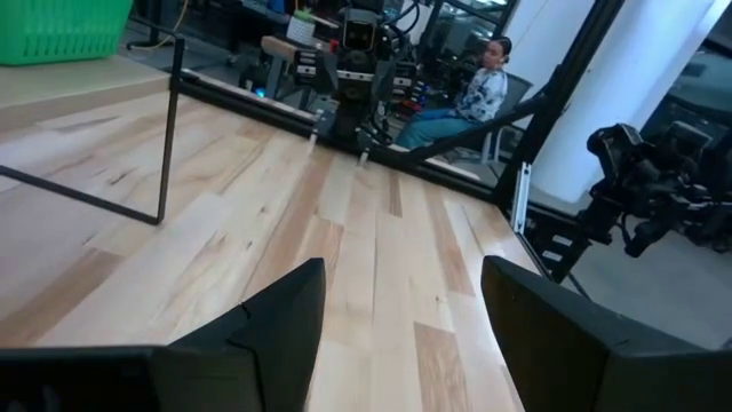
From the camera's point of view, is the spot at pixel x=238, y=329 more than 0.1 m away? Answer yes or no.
No.
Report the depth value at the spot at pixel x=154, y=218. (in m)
Approx. 0.366 m.
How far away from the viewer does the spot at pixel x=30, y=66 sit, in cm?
Approx. 21.4 cm.
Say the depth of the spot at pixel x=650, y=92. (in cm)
Approx. 294.8 cm.
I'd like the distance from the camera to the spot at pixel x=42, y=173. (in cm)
Approx. 36.6 cm.
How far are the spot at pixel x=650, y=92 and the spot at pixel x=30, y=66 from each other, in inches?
Approx. 148.6 in.
